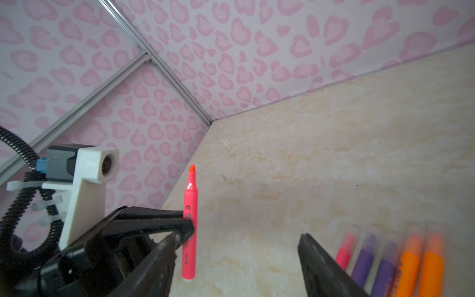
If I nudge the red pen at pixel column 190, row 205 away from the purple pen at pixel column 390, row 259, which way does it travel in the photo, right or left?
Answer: left
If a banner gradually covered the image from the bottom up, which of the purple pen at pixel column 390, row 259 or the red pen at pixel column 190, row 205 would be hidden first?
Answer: the purple pen
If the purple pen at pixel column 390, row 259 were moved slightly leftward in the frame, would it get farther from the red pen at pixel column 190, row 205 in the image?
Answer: no
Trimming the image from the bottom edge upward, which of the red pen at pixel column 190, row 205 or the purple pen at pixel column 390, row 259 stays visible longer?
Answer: the red pen
